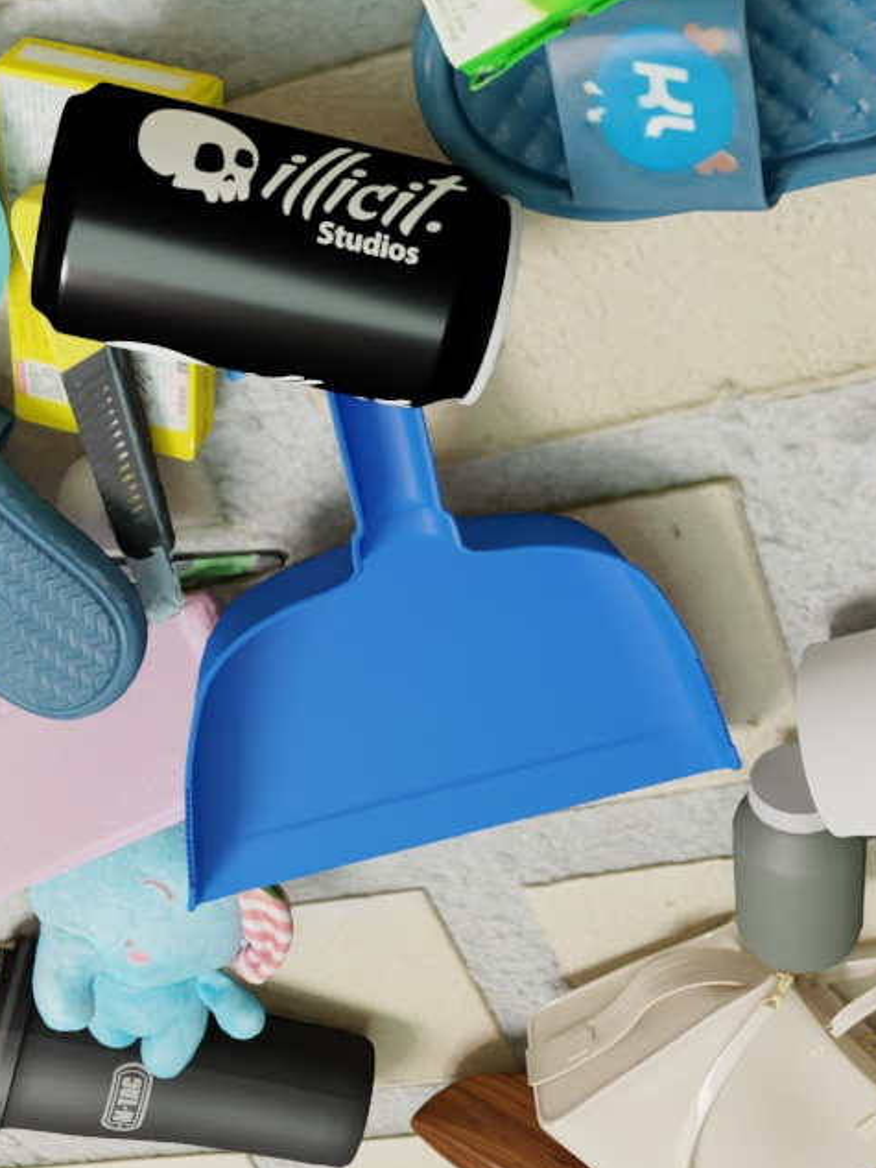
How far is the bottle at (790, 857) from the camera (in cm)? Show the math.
Edges: (793, 741), (800, 974)
Real size ~ 10.7 cm
Size in the image = sqrt((800 - 793)**2 + (974 - 741)**2) = 233 px
Focal length ~ 1690 px
Distance = focal length * real size / size in the image = 1690 * 10.7 / 233 = 77.6 cm
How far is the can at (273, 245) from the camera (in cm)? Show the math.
Edges: (44, 195), (509, 297)
Real size ~ 15.4 cm
Size in the image = sqrt((509 - 44)**2 + (297 - 195)**2) = 476 px
Distance = focal length * real size / size in the image = 1690 * 15.4 / 476 = 54.7 cm
